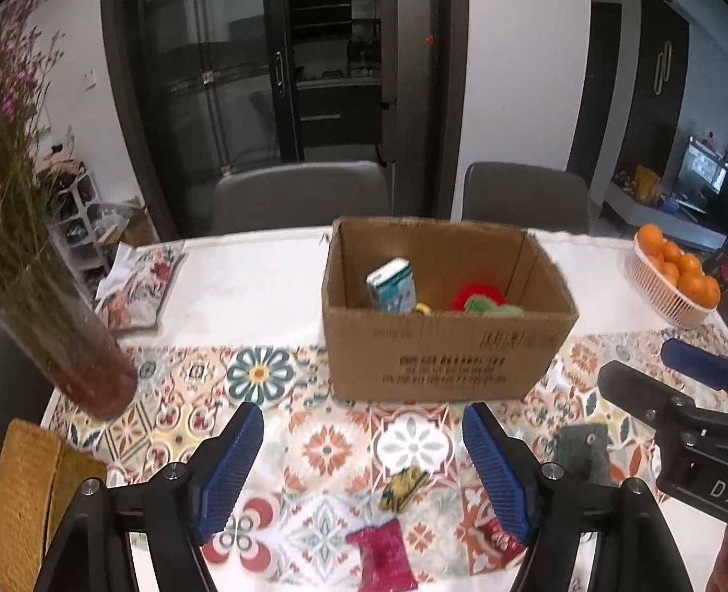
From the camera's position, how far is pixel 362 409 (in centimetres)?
35.0

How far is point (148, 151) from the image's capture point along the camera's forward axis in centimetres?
126.2

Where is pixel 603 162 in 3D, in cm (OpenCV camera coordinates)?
(211.0, -123.8, 209.1)

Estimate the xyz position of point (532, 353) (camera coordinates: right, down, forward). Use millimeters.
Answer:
(162, 52, 274)

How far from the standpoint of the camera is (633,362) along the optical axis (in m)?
0.373

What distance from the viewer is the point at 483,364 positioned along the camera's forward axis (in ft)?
0.942

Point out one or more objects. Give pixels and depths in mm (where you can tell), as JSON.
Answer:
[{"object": "yellow woven mat", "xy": [27, 507]}, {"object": "cardboard box", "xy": [445, 355], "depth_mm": 280}, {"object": "yellow toy", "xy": [403, 488], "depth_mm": 258}, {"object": "grey-green plush", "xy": [584, 452], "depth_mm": 259}, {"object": "small carton", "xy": [391, 285], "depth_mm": 362}, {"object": "red soft toy", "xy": [474, 296]}]

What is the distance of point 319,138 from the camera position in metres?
3.030

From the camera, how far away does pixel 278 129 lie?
1295 mm

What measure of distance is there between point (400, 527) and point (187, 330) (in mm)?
404

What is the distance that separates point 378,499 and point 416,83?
1599 mm

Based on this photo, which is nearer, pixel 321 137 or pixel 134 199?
pixel 134 199

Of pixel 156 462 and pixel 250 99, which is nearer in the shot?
pixel 156 462

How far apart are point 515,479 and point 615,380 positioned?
8.3 cm

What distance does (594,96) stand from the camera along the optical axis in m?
1.933

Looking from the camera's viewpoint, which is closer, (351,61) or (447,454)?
(447,454)

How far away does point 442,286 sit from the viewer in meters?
0.410

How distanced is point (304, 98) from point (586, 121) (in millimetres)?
2739
